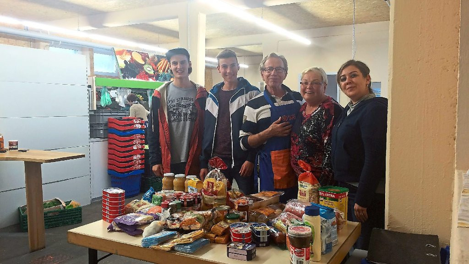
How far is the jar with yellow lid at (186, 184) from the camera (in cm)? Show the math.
Edge pixels: (195, 175), (184, 191)
True size ≈ 12.5 cm
Size in pixels = sqrt((195 - 184)^2 + (191 - 175)^2) = 19 px
Focal length ≈ 350 px
Distance = focal length * true size / size in pixels = 350 * 12.5 / 19 = 230.3 cm
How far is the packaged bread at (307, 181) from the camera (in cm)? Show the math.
Edge pixels: (307, 163), (307, 202)
True size ≈ 21.9 cm
Size in pixels = 202 - 163 = 39 px
Distance = focal length * true size / size in pixels = 350 * 21.9 / 39 = 196.5 cm
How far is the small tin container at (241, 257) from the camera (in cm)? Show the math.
Edge pixels: (227, 256), (255, 257)
True size ≈ 12.4 cm
Size in pixels = sqrt((255 - 227)^2 + (257 - 256)^2) = 28 px
Distance = focal length * true size / size in pixels = 350 * 12.4 / 28 = 155.0 cm
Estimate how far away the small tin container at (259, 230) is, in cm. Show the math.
Edge pixels: (251, 229), (269, 229)
True size ≈ 8.7 cm
Size in pixels = 269 - 251 = 18 px
Distance = focal length * true size / size in pixels = 350 * 8.7 / 18 = 169.2 cm
